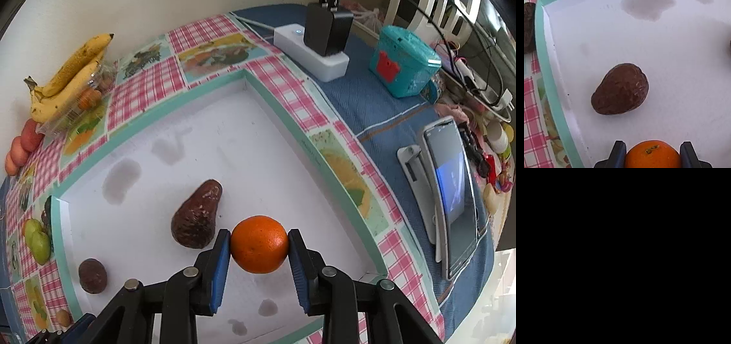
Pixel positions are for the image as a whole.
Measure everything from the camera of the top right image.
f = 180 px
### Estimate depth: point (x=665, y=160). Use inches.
3.6

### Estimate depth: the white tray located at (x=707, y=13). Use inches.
7.3

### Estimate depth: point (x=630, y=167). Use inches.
3.7

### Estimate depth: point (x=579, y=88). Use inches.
6.1

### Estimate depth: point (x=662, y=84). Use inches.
6.2

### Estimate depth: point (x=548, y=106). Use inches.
6.1

